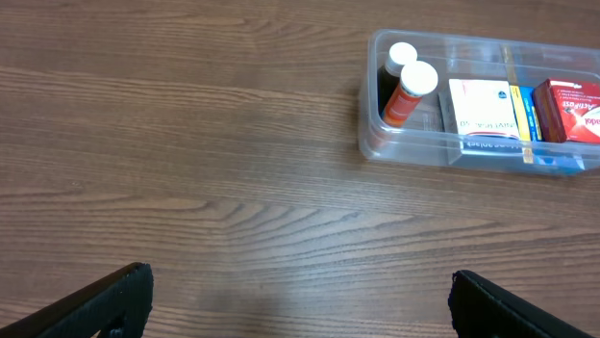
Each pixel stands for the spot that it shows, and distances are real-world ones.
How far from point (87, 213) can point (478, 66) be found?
507 mm

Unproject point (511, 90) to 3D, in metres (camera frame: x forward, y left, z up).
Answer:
(0.412, -0.281, 0.105)

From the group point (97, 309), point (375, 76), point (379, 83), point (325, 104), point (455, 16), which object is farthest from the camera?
point (455, 16)

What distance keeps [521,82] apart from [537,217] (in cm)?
17.9

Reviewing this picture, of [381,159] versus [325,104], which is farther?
[325,104]

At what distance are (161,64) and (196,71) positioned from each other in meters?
0.051

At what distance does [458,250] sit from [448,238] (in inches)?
0.70

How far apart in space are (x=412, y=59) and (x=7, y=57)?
20.70 inches

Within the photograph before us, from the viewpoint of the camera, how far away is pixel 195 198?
14.73 inches

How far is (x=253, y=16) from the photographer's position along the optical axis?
0.473m

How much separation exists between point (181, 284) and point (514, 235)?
40.3cm

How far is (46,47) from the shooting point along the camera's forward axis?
43.2cm

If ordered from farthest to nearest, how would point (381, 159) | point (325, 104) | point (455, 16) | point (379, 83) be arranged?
point (455, 16) > point (325, 104) > point (381, 159) > point (379, 83)

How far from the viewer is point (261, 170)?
39.1 centimetres

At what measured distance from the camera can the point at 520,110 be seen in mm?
402

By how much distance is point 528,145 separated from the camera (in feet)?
1.137

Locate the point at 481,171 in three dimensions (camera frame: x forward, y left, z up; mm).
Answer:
(411, -240, -4)

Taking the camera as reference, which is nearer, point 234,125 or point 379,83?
point 379,83

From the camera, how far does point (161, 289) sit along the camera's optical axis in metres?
0.338

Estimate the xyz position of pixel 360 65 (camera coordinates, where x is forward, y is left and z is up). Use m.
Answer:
(0.455, -0.087, 0.150)

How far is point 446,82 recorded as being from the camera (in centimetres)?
42.4

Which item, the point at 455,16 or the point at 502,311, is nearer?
the point at 502,311

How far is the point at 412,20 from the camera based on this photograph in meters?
0.491
